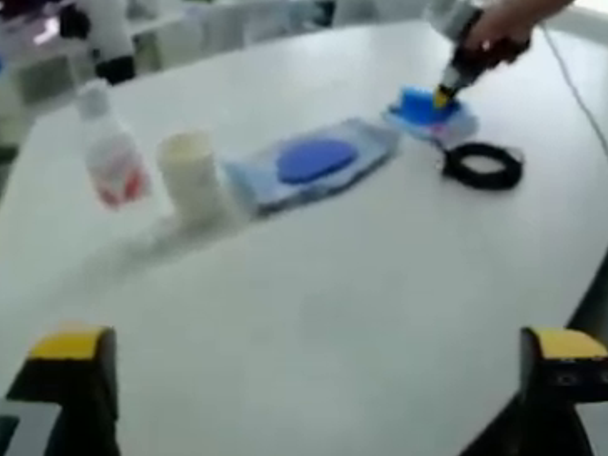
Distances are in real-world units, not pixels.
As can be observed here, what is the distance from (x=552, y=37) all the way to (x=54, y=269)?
194.8cm

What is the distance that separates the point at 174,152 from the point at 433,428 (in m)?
0.34

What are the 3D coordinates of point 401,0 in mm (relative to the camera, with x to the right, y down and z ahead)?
(491, -1125, 1463)

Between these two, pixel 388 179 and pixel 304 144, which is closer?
pixel 388 179

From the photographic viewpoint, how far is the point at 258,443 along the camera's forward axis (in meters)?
0.20

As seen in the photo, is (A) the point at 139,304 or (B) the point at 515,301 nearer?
(B) the point at 515,301

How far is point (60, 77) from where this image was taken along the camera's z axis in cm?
173.6

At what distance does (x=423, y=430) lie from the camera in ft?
0.64

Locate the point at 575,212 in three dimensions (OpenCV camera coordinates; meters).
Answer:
(0.315, -0.007, 0.325)

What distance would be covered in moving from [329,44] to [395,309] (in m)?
1.01

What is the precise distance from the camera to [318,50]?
97.4 centimetres

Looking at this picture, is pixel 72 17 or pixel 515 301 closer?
pixel 515 301

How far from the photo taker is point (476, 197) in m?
0.37

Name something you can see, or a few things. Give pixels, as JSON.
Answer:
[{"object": "black cable coil", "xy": [483, 164]}]

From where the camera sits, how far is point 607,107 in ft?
1.77

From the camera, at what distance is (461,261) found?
303 millimetres

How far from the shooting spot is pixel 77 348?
8.7 cm

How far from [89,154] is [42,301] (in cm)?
16.9
